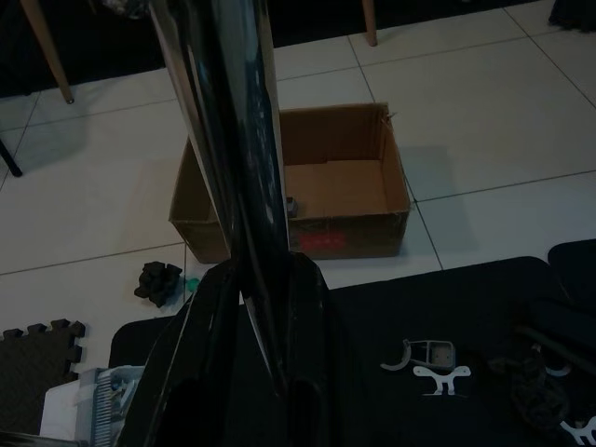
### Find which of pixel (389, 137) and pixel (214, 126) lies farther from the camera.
Pixel (389, 137)

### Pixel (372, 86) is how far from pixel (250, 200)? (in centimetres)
124.8 centimeters

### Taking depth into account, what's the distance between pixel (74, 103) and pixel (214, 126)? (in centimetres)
154.0 centimeters

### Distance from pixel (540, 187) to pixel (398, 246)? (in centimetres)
43.4 centimeters

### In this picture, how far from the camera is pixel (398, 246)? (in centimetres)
83.5 centimeters

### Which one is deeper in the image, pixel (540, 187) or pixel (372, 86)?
Pixel (372, 86)

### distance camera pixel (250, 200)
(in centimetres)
7.8 centimeters

